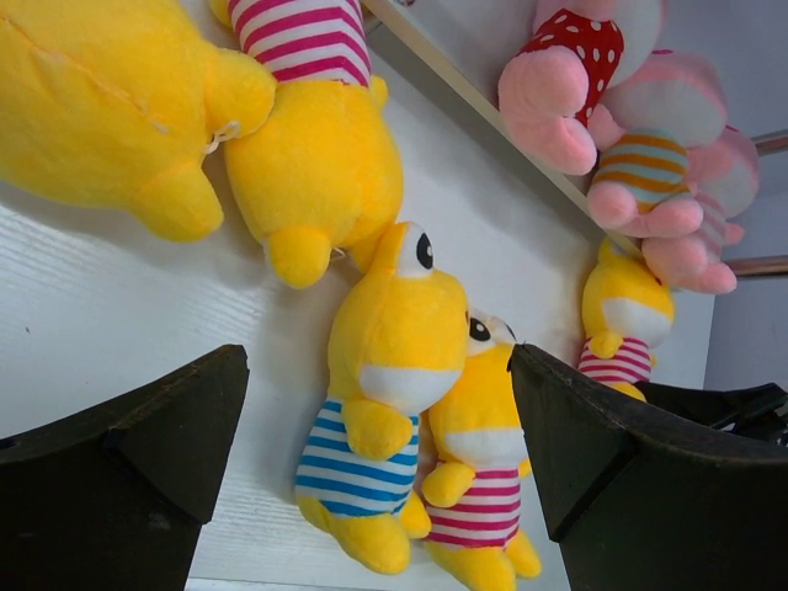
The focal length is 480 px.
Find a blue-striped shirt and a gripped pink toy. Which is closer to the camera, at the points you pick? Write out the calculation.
Blue-striped shirt: at (353, 485), depth ≈ 27.6 cm
Gripped pink toy: at (723, 166), depth ≈ 45.1 cm
Depths: 27.6 < 45.1
Closer to the camera: blue-striped shirt
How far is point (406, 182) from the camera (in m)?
0.39
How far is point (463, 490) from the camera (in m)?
0.34
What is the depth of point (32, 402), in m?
0.24
